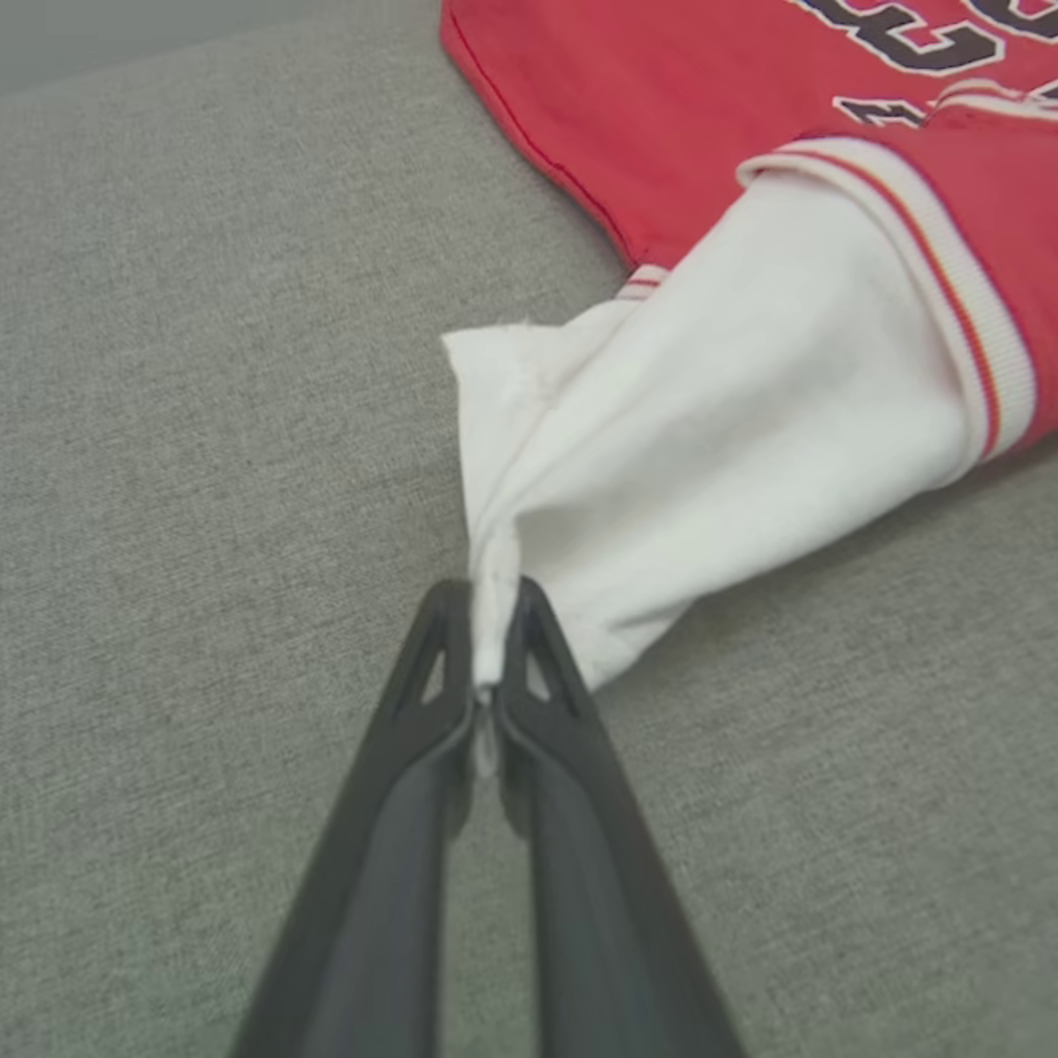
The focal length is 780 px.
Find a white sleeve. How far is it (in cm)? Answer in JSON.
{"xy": [708, 426], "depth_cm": 13.2}
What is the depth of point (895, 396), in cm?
14.2
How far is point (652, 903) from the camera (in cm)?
6.2
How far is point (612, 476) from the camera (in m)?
0.13
